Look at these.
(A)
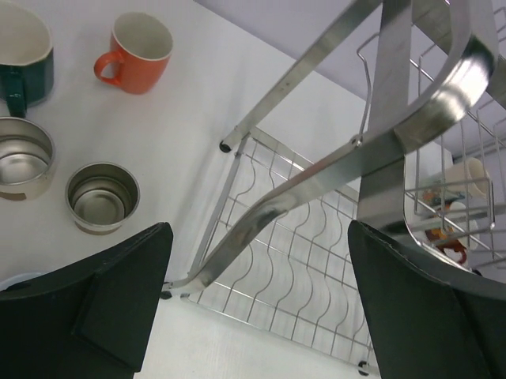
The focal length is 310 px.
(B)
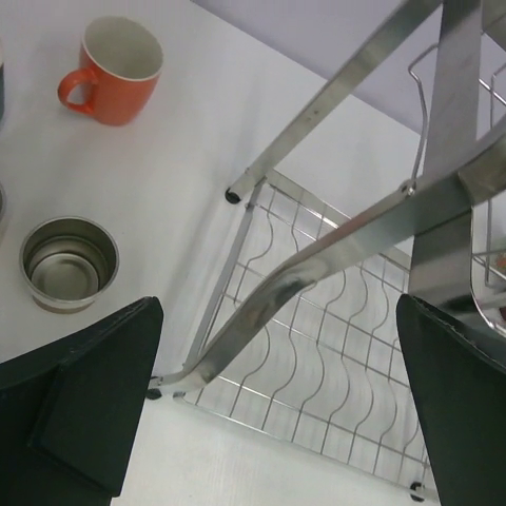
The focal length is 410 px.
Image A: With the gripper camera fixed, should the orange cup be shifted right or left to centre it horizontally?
Right
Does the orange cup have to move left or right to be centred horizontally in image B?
Right
